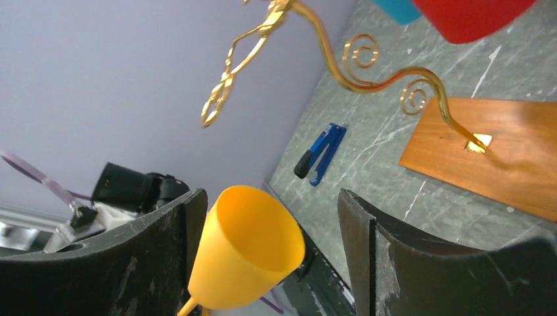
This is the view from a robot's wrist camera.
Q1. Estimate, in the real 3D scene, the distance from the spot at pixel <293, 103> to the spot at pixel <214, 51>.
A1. approximately 26.9 cm

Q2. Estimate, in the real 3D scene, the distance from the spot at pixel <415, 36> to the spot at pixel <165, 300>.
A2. approximately 62.2 cm

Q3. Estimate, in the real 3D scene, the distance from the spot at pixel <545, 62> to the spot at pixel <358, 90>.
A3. approximately 25.8 cm

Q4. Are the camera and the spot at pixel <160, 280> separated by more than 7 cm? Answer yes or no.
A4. yes

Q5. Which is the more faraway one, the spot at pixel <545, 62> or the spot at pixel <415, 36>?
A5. the spot at pixel <415, 36>

